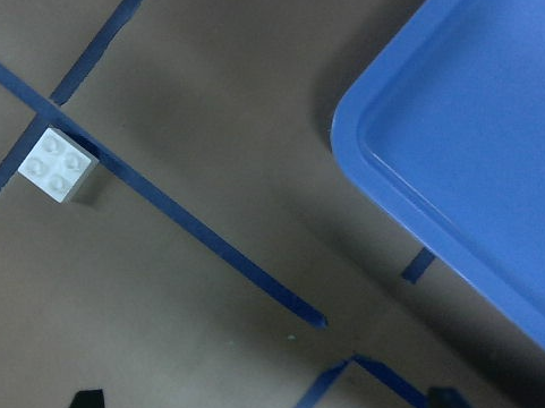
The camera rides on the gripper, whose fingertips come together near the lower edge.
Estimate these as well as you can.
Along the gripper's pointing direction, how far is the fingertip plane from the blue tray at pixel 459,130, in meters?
0.170 meters

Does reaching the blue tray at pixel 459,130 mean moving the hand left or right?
Right

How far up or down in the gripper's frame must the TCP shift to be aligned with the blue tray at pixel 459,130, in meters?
0.085 meters up

